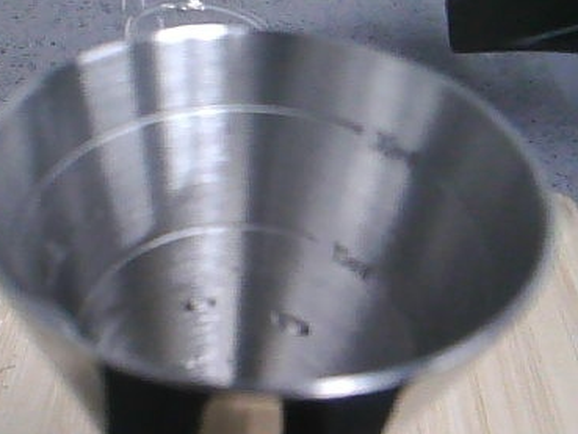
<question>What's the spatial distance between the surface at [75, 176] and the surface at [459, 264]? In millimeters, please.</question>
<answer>Approximately 44 millimeters.</answer>
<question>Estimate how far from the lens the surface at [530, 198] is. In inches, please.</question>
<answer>Depth: 3.0 inches.</answer>
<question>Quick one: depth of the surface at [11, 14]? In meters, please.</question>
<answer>Around 0.394 meters.</answer>
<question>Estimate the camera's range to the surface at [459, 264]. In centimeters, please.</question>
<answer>8.7 centimeters.</answer>
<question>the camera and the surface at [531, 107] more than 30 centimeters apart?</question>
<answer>yep</answer>
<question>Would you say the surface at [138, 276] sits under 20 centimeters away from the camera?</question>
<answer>yep</answer>
